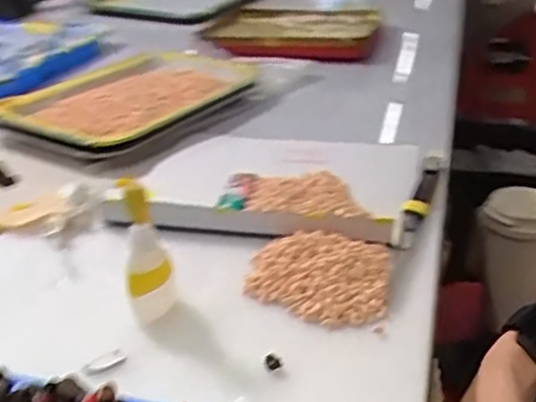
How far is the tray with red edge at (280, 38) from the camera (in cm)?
100.1
